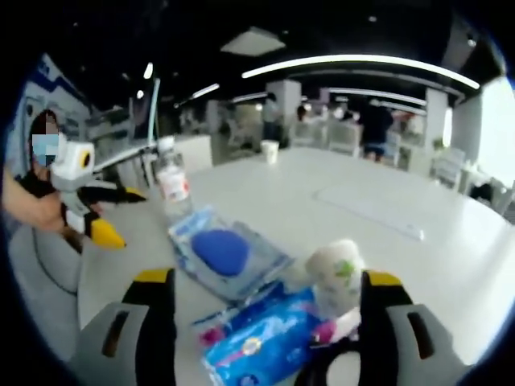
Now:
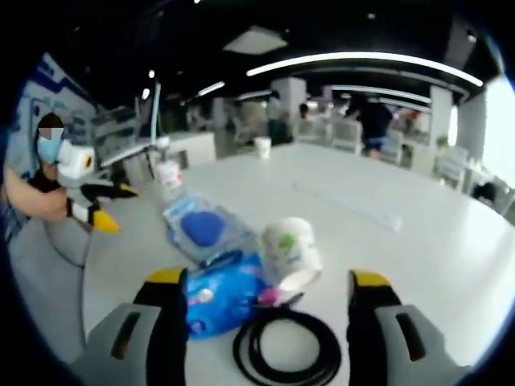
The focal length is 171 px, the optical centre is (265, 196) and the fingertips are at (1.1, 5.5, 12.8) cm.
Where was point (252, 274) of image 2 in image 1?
[302, 311]
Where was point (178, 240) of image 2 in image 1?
[192, 268]
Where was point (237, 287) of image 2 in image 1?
[288, 329]
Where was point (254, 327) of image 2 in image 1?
[317, 369]
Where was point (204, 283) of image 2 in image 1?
[250, 334]
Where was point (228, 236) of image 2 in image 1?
[256, 262]
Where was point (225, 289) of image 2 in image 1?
[274, 334]
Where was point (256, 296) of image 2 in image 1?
[312, 336]
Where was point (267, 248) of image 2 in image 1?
[320, 279]
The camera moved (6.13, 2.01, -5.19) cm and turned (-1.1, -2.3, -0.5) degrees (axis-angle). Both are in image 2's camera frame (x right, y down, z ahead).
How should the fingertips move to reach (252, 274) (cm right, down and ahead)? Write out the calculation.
Match in image 1: (302, 311)
Lens distortion: too large to triangulate
Estimated depth ≈ 19.7 cm
Right of the camera ≈ -1.7 cm
Down from the camera ≈ 9.8 cm
From the fingertips = (right, down, depth) − fingertips = (-1.7, 9.8, 19.7) − (1.1, 5.5, 12.8) = (-2.8, 4.3, 6.9) cm
Is that point where the fingertips would close? no
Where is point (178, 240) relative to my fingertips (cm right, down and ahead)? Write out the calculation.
Match in image 1: (192, 268)
Lens distortion: too large to triangulate
Estimated depth ≈ 27.5 cm
Right of the camera ≈ -15.9 cm
Down from the camera ≈ 8.0 cm
From the fingertips = (right, down, depth) − fingertips = (-15.9, 8.0, 27.5) − (1.1, 5.5, 12.8) = (-17.0, 2.5, 14.7) cm
Is that point where the fingertips would close? no
